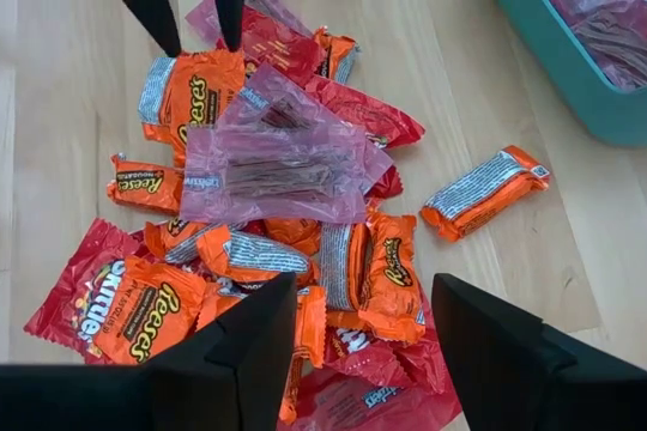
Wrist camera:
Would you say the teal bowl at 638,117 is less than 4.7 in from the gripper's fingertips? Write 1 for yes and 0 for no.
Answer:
0
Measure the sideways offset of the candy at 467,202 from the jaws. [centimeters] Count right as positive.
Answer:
+7.0
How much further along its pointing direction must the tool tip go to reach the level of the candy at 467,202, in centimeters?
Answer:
12.1
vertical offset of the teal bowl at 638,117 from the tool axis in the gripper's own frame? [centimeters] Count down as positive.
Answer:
-3.5
